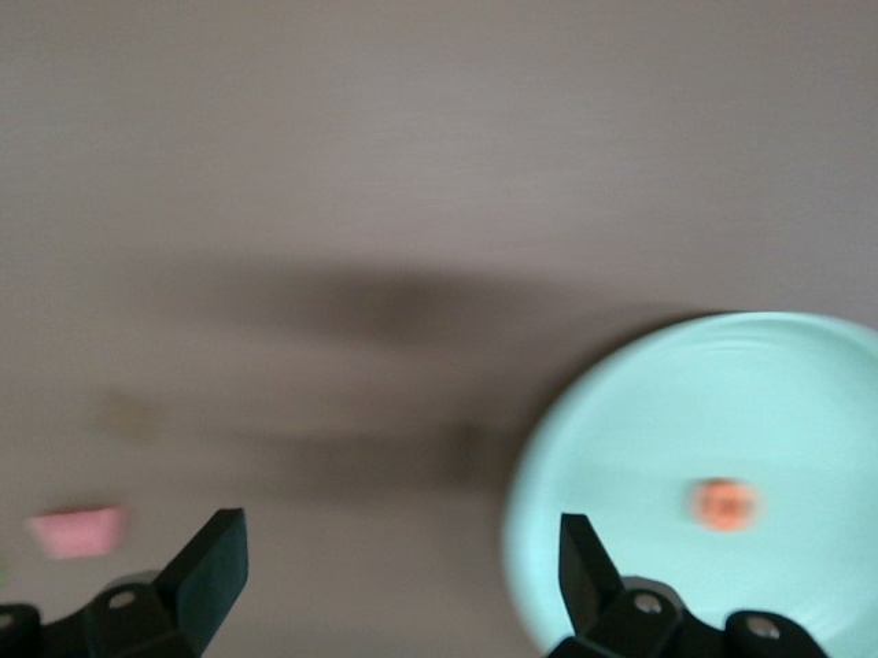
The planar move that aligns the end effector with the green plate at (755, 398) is fifteen centimetres right and two centimetres up.
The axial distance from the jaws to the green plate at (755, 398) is eight centimetres.
